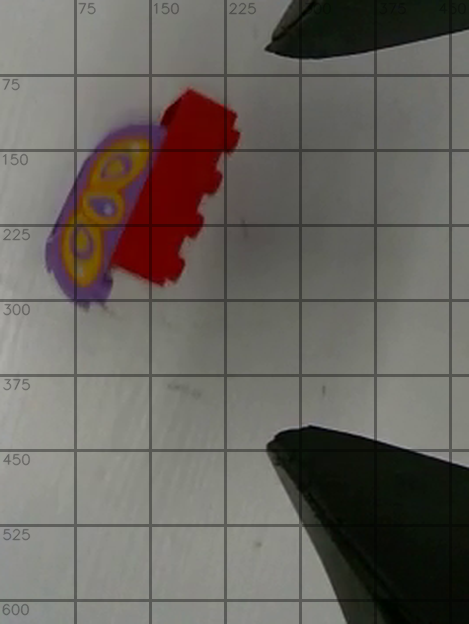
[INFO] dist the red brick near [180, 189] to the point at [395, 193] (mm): 103
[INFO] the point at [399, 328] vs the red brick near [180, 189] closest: red brick near [180, 189]
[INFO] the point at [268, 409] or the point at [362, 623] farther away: point at [268, 409]
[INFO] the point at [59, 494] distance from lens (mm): 248
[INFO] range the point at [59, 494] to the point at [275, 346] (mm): 94
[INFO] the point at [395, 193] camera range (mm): 281
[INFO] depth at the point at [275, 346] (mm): 270
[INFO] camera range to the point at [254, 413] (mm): 269
